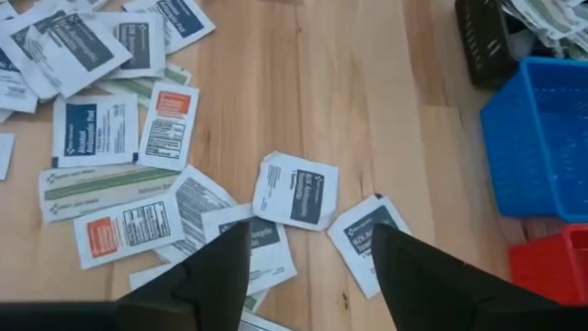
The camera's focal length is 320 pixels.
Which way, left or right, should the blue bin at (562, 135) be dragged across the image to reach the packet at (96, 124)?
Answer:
left
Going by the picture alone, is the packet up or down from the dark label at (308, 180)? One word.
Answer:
up
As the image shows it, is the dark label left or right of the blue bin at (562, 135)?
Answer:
left
